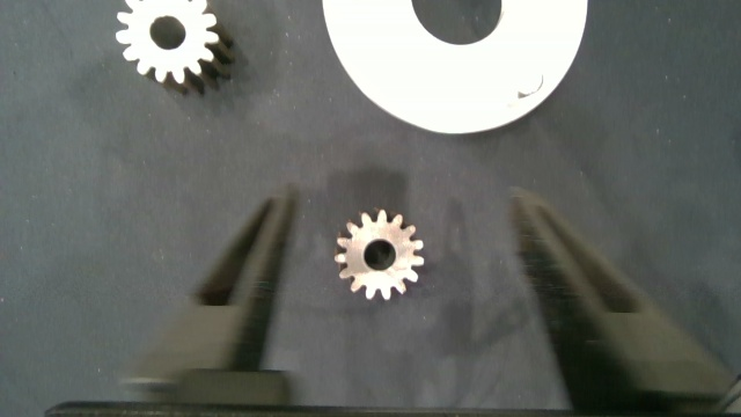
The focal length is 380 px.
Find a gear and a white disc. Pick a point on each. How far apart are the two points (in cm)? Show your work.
Gear: pixel (379, 258), depth ≈ 19.1 cm
White disc: pixel (456, 88), depth ≈ 19.1 cm
Offset in the image plane ≈ 9.5 cm
Depth offset = 19.1 - 19.1 = 0.0 cm
Total distance = √(offset in the image plane² + depth offset²) = √(9.5² + 0.0²) = 9.5 cm
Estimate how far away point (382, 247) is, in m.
0.192
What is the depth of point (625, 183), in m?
0.214
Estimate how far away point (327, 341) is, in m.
0.202
